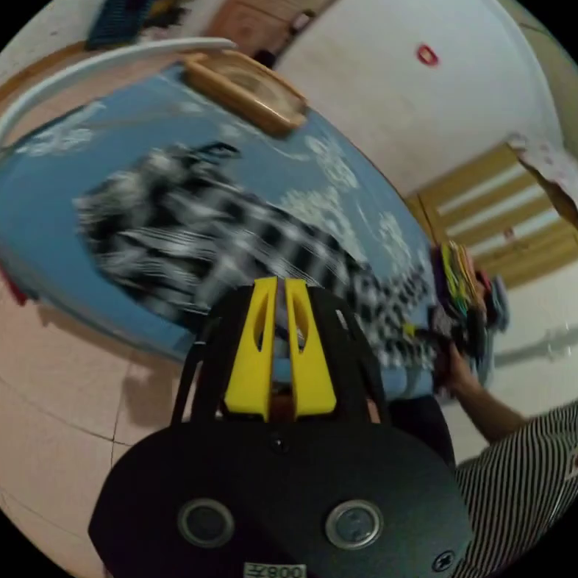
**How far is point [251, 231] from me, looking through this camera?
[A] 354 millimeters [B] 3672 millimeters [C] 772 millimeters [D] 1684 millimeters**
A

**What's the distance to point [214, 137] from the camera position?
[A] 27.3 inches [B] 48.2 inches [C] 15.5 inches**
C

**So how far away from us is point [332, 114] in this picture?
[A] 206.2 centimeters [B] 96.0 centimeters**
A

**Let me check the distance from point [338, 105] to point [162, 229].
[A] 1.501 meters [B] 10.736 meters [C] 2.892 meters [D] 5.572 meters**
C

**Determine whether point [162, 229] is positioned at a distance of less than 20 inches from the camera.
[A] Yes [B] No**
A

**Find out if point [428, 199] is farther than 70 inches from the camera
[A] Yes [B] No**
A

